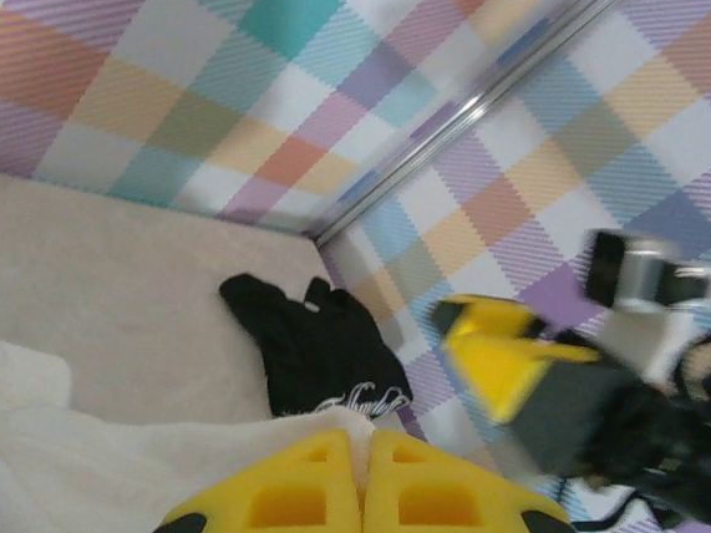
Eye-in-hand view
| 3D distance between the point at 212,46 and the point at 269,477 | 52 centimeters. |
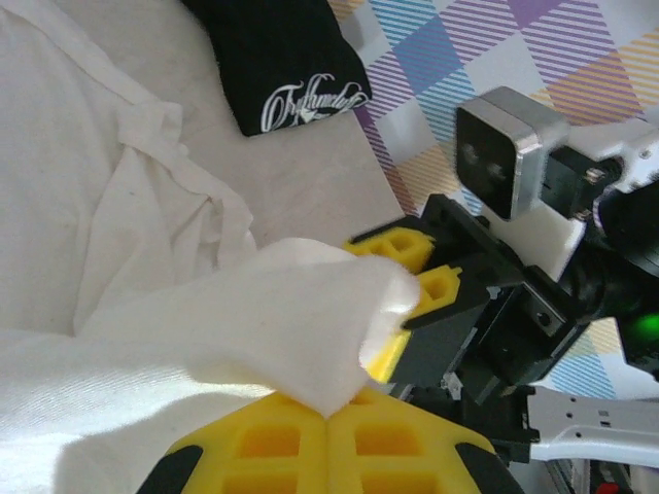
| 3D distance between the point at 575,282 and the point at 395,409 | 17 centimeters. |
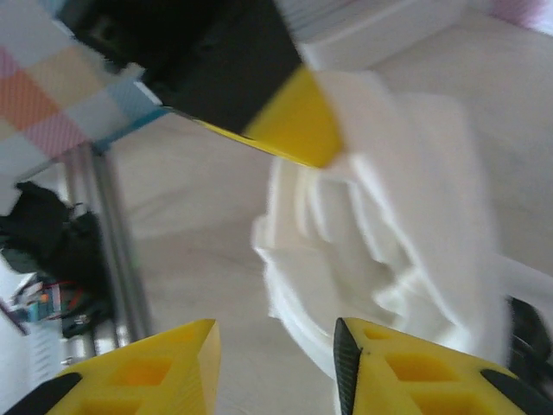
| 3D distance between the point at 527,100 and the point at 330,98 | 46 centimeters. |
